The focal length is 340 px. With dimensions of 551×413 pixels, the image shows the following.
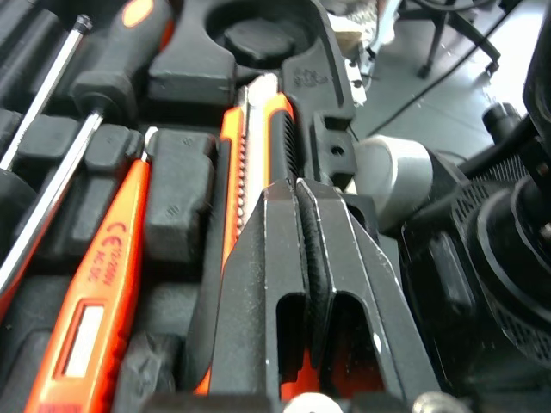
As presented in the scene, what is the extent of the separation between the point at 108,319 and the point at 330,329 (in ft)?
0.176

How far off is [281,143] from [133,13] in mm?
92

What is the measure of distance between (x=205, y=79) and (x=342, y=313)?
0.359ft

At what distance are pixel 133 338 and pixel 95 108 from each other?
0.082 meters

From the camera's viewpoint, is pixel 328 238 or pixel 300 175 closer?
pixel 328 238

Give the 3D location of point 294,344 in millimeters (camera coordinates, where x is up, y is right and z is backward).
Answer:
(-26, 4, -63)

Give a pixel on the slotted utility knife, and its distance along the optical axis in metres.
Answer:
(259, 129), 0.122 metres

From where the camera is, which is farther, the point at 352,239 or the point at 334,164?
the point at 334,164

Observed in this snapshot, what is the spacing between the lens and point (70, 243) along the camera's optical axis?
3.69 inches

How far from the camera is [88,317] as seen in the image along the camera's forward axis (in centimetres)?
8.1

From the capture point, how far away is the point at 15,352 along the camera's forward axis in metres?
0.084

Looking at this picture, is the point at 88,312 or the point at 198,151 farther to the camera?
the point at 198,151

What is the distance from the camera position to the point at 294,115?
5.37 inches

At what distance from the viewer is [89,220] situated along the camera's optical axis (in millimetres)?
97

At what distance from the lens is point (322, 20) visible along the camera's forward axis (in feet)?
0.523

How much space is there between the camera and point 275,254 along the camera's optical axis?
63mm

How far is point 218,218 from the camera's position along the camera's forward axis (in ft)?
0.350

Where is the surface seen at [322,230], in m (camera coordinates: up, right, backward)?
(-0.005, 0.009, -0.068)
